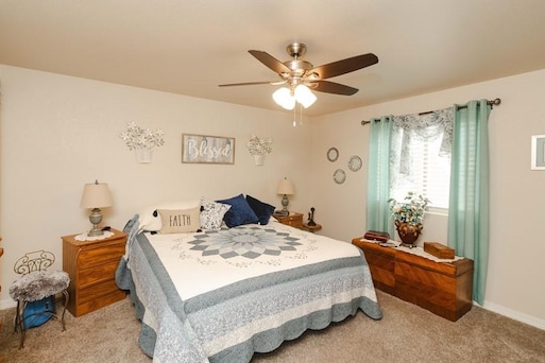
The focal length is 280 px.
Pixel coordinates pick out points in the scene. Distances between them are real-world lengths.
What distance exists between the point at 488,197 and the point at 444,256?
0.75 meters

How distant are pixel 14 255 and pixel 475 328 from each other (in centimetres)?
438

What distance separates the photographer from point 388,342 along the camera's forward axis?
2393 mm

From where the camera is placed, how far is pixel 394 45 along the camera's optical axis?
6.99 ft

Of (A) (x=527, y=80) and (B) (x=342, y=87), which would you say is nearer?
(B) (x=342, y=87)

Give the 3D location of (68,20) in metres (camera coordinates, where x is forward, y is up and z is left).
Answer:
(1.72, 1.06, 1.34)

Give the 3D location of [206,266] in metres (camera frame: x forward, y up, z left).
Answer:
(2.09, -0.63, 0.50)

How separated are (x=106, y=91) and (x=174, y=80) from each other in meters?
0.82

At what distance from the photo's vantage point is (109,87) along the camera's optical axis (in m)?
3.04

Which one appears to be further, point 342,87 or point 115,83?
point 115,83

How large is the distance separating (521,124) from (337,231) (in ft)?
8.55

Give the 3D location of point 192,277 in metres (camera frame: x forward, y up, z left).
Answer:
(1.90, -0.64, 0.54)

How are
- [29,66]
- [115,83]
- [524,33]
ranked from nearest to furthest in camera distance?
[524,33], [29,66], [115,83]

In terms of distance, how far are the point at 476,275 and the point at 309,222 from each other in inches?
85.6

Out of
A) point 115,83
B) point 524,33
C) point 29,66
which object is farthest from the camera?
point 115,83

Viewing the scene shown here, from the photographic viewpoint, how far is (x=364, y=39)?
2024 millimetres

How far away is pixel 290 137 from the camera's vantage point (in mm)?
4750

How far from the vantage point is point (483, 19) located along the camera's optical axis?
1.77m

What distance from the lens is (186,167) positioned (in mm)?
3693

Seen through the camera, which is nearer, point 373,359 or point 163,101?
point 373,359

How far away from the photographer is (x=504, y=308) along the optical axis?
117 inches

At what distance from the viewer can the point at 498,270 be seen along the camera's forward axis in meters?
3.00

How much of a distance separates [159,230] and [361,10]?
265 cm
